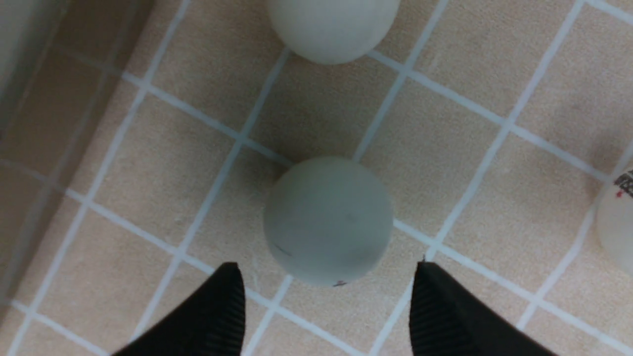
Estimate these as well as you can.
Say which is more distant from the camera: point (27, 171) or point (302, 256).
Of the pair point (27, 171) and point (302, 256), the one farther out is point (27, 171).
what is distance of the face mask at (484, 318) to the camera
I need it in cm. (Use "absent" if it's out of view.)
absent
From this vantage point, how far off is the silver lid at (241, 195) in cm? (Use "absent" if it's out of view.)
absent
